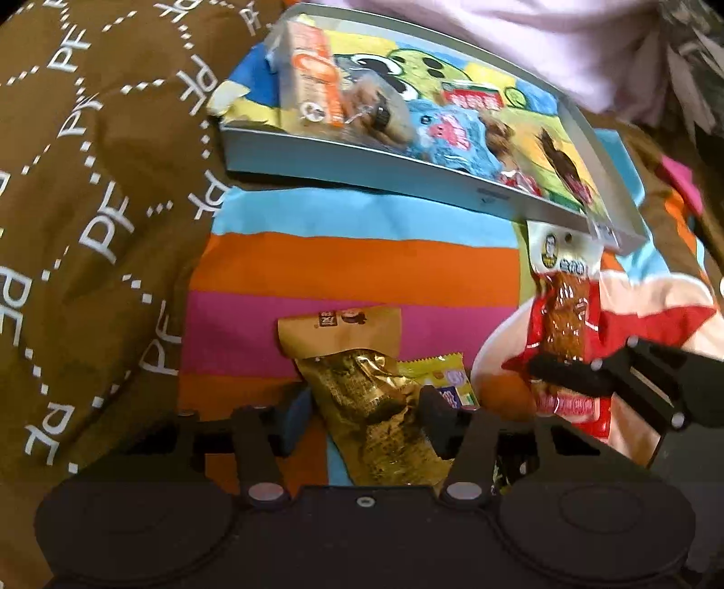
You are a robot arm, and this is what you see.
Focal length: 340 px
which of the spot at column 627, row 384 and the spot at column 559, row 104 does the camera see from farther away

Comparing the spot at column 627, row 384 with the spot at column 559, row 104, the object at greater depth is the spot at column 559, row 104.

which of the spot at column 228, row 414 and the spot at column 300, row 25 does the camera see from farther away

Comparing the spot at column 228, row 414 with the spot at column 300, row 25, the object at greater depth is the spot at column 300, row 25.

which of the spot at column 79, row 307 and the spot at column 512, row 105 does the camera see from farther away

Comparing the spot at column 79, row 307 with the spot at column 512, row 105, the object at greater depth is the spot at column 512, row 105.

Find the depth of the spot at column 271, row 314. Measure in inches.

Measured from the camera, the spot at column 271, row 314 is 6.3 in away.

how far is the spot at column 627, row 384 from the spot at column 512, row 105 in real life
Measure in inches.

In the real scene, the spot at column 512, row 105 and the spot at column 627, row 384 are separated by 12.5 in, point to point.

